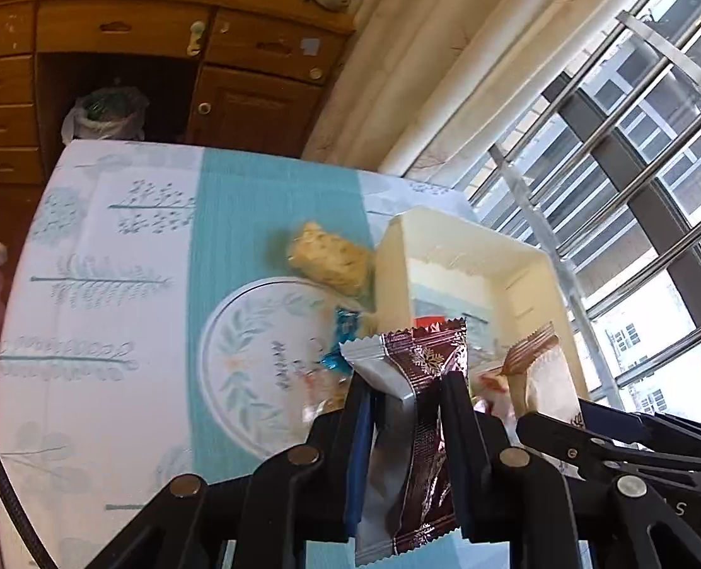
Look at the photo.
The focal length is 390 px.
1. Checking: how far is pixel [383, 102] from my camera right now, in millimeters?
562
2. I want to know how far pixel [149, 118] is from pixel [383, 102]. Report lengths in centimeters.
103.7
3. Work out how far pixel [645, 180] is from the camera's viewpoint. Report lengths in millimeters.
435
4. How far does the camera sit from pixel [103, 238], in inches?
14.5
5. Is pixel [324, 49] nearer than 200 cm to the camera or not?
yes
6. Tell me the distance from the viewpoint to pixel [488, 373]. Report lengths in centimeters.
37.5
